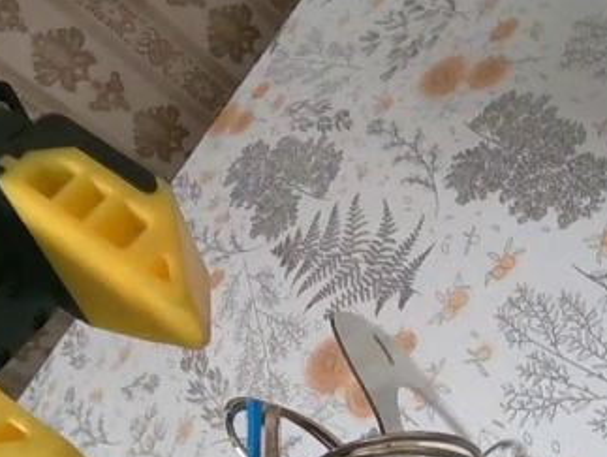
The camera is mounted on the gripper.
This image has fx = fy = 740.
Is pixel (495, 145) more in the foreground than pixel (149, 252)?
no
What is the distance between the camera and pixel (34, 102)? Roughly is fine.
approx. 748mm
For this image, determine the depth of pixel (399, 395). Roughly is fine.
approx. 449mm
